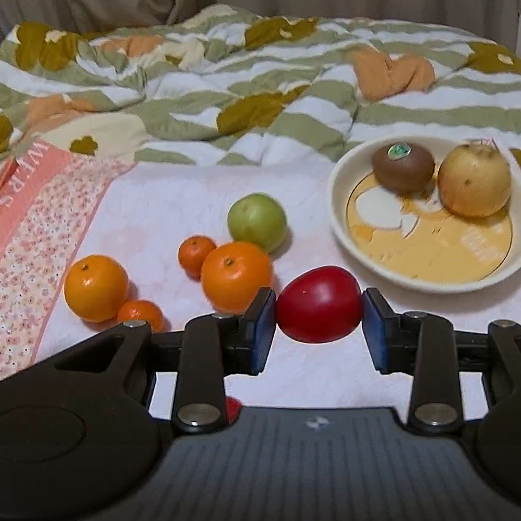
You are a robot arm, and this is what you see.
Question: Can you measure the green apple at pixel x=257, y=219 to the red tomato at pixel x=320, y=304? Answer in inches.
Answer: 8.3

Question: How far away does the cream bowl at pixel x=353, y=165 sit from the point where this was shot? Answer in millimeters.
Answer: 405

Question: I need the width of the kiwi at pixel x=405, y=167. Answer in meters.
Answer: 0.061

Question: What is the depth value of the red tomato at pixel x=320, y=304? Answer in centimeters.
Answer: 13.3

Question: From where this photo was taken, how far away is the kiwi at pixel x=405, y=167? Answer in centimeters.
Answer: 37.9

